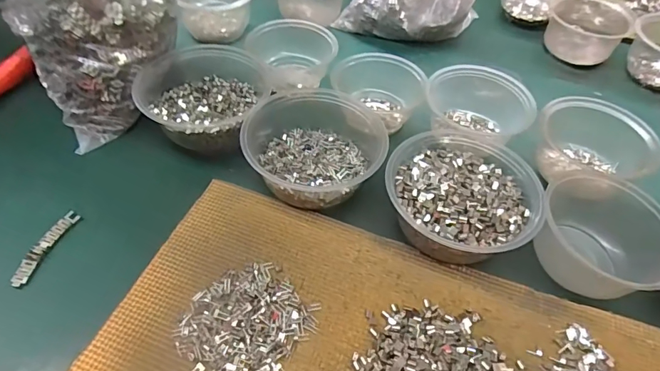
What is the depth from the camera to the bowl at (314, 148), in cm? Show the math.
Edges: (240, 146), (389, 146)
Physical size parallel to the image plane ≈ 14.9 cm
Apparent size = 389 − 240 = 149 px
Focal length ≈ 450 px
Distance = focal length × physical size / apparent size = 450 × 14.9 / 149 = 45.0 cm
